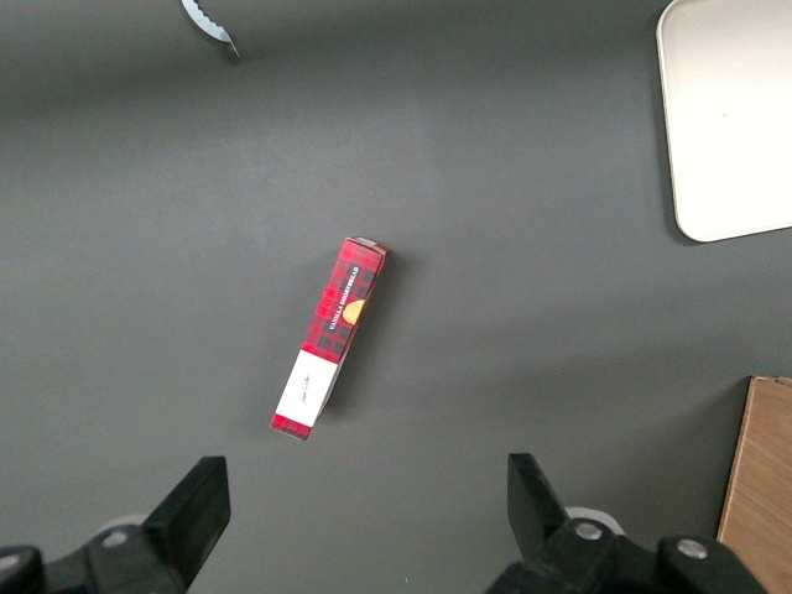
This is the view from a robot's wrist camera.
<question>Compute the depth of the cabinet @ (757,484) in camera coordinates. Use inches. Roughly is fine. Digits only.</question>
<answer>21</answer>
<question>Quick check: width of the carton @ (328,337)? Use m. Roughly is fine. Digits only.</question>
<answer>0.04</answer>
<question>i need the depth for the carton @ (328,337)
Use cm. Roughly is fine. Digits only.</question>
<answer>48</answer>
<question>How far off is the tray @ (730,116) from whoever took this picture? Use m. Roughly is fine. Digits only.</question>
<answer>0.52</answer>
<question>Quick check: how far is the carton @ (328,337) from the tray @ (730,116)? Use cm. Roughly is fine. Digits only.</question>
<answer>49</answer>
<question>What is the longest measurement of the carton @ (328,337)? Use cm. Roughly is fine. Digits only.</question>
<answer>22</answer>
